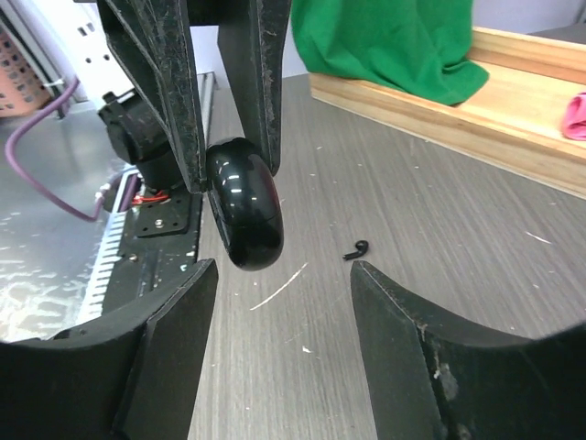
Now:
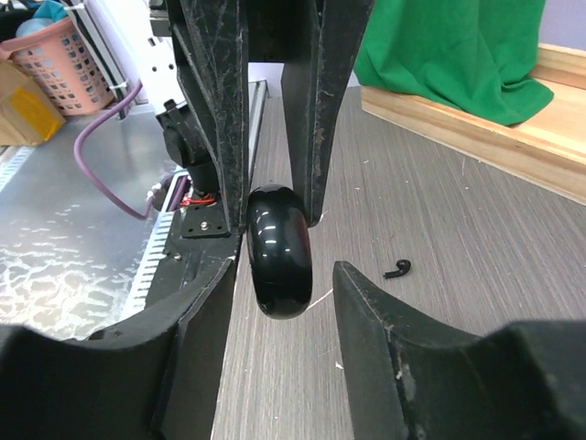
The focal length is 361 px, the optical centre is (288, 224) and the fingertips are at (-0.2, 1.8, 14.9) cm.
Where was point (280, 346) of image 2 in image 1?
[246, 336]
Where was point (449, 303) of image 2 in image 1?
[407, 278]
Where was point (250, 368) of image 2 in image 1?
[217, 363]
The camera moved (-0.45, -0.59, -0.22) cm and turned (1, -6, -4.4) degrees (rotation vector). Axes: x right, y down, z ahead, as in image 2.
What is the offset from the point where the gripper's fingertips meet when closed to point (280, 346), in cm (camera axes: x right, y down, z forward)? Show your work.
Same point in image 1: (246, 336)
Lens distortion: small
With the camera's turn undone = (246, 336) rotated by (-1, 6, 4.4) degrees = (275, 340)
Shift in y = 340 - 346 = -6 px, too small to triangulate
Estimated depth ≈ 35.6 cm
Right of the camera = (x - centre x) * depth / focal length = (280 - 288) * 35.6 / 361 = -0.8 cm
Down from the camera = (y - centre y) * depth / focal length = (346 - 224) * 35.6 / 361 = 12.0 cm
From the fingertips = (right, down, depth) - fingertips = (-0.8, 12.0, 35.6) - (-0.2, 1.8, 14.9) = (-0.6, 10.2, 20.7) cm
Is that point where the fingertips would close? no
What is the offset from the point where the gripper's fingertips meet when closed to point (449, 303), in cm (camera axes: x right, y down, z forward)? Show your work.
Same point in image 1: (407, 278)
Lens distortion: small
With the camera's turn undone = (407, 278) rotated by (-1, 6, 4.4) degrees = (446, 298)
Shift in y = 298 - 303 = -5 px, too small to triangulate
Estimated depth ≈ 35.4 cm
Right of the camera ≈ 15.9 cm
Down from the camera ≈ 7.9 cm
From the fingertips = (right, down, depth) - fingertips = (15.9, 7.9, 35.4) - (-0.2, 1.8, 14.9) = (16.1, 6.1, 20.5) cm
Is that point where the fingertips would close? no
